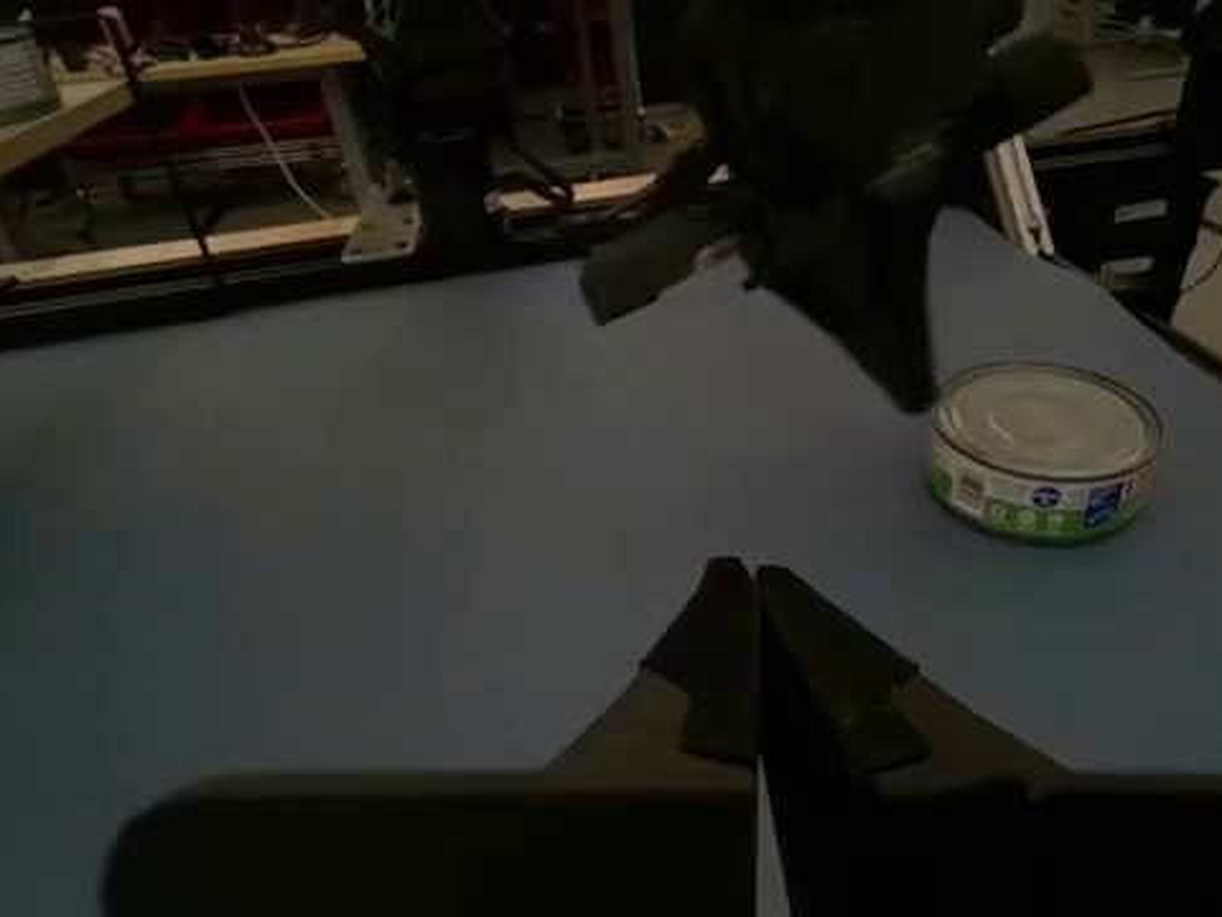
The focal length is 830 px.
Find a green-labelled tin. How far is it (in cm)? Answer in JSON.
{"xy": [1047, 441], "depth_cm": 30.5}
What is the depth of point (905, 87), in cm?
23.4
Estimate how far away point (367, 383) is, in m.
0.456
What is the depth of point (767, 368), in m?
0.434
